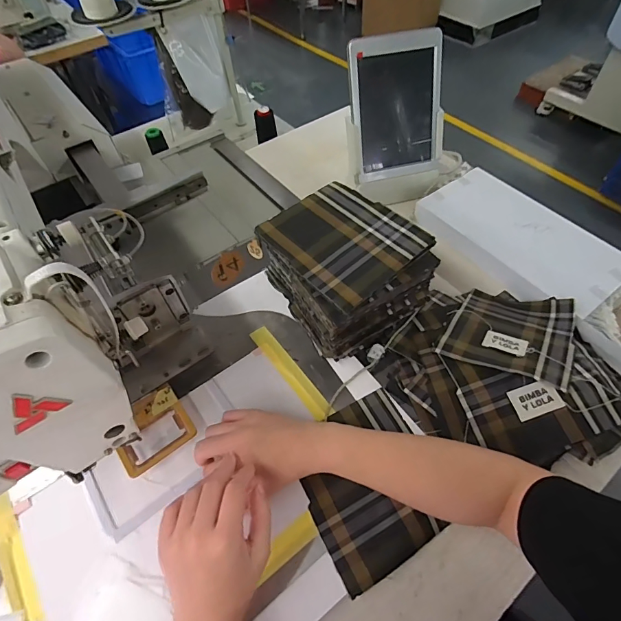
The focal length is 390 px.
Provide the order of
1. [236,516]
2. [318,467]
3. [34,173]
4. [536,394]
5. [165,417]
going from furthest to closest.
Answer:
[34,173] → [165,417] → [536,394] → [318,467] → [236,516]

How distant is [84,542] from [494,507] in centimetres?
41.5

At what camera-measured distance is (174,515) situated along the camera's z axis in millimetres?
326

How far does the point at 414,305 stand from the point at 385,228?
122 millimetres

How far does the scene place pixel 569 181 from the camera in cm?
192.1

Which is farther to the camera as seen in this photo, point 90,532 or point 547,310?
point 547,310

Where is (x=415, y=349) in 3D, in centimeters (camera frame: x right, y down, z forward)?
(13.6, 5.0, 50.2)

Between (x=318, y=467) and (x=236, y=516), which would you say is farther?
(x=318, y=467)

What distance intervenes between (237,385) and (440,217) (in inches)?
16.49

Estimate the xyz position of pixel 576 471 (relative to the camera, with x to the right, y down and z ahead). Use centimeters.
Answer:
(30.5, 18.4, 44.1)

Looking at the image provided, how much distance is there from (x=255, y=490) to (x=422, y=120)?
611mm

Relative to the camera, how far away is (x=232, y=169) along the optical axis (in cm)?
77.2

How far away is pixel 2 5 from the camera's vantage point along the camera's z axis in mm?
1410

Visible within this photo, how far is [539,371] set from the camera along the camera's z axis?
0.44 metres

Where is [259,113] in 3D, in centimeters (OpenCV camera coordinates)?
(-11.7, -45.6, 91.5)

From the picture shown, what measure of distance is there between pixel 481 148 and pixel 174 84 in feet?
5.61

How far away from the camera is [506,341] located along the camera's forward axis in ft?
1.61

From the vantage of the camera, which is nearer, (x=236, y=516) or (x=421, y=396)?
(x=236, y=516)

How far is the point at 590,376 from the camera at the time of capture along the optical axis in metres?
0.43

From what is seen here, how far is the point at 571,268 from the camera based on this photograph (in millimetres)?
556

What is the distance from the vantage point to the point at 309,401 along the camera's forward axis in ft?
1.58

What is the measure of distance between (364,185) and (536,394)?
425mm

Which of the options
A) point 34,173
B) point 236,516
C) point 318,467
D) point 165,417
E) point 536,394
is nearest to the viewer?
point 236,516
